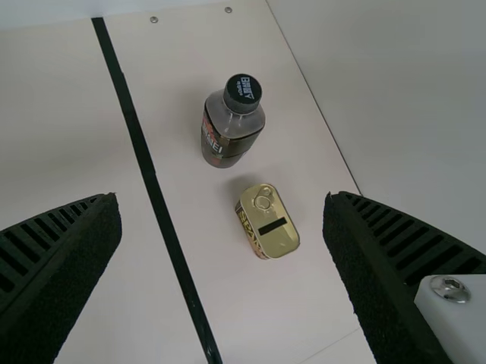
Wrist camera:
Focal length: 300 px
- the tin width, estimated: 6.4 cm
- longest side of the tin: 9.9 cm
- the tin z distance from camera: 39.9 cm
